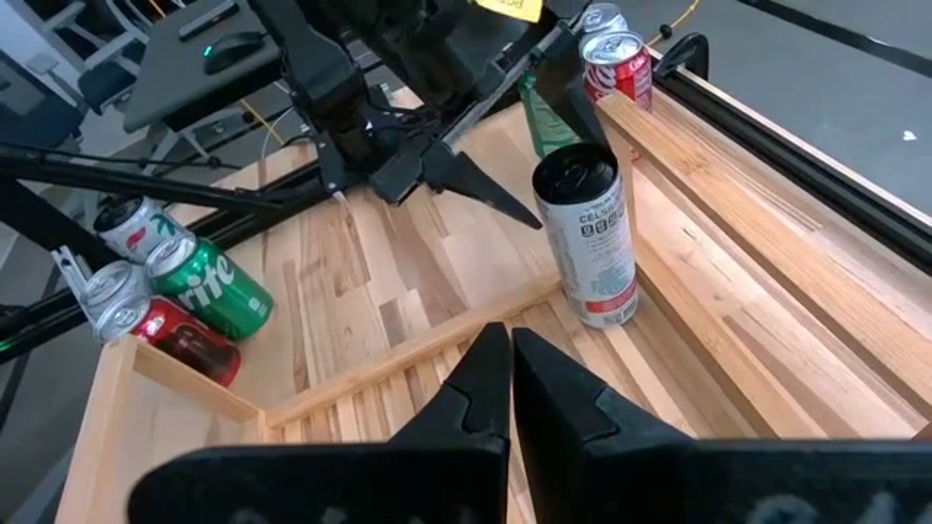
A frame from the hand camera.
The gap between the jaw tips and the green can at (192, 271) is about 44 cm.
The gap between the jaw tips and the red can at (616, 57) is about 39 cm.
